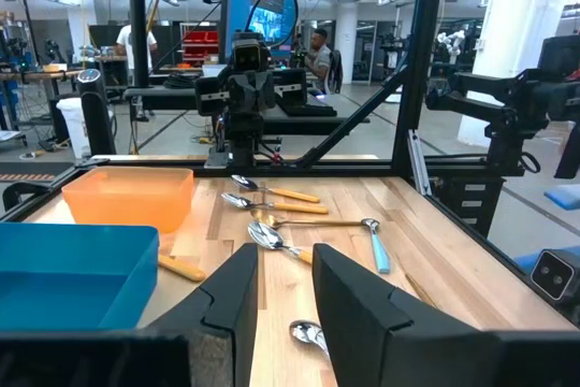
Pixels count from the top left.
If the photo were rotated 180 degrees, would the blue handle at (x=378, y=251) be to the left or right of the spoon at (x=266, y=237)? Return JSON.
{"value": "left"}
To spot the blue handle at (x=378, y=251) near the end of an edge-to-edge sweep of the photo, should the sweep begin at the left or right edge? Return JSON.
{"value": "left"}
